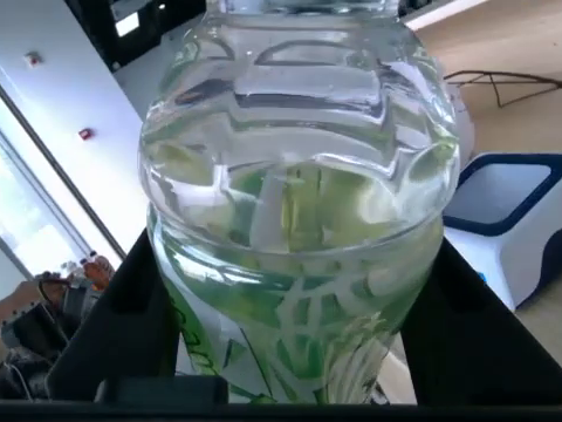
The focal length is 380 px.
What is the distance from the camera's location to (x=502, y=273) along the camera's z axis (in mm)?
263

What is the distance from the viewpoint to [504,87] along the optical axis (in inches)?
26.09

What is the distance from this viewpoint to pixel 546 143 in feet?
1.454

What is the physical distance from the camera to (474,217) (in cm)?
28.7

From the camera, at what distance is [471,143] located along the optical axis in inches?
20.70

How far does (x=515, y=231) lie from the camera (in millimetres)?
259

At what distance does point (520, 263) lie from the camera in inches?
10.49

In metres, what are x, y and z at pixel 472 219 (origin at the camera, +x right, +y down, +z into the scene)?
(0.140, 0.006, 0.286)

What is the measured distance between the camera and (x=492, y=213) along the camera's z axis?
0.278 m

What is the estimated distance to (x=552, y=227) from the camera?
0.271 meters
